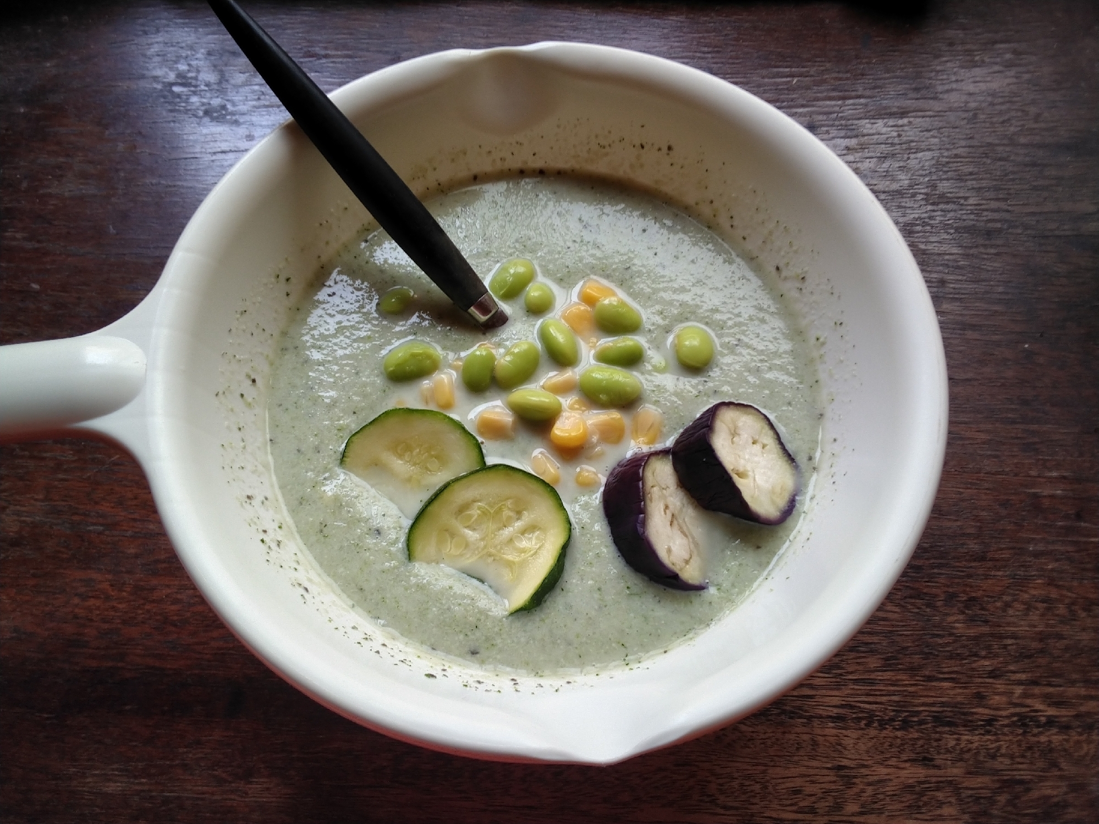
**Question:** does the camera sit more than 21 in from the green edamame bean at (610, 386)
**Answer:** No

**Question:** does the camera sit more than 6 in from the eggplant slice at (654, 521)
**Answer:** Yes

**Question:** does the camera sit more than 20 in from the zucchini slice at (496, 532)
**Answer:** No

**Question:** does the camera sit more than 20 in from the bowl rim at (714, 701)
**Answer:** No

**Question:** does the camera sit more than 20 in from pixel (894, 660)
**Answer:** No

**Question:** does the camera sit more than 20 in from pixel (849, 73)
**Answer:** No

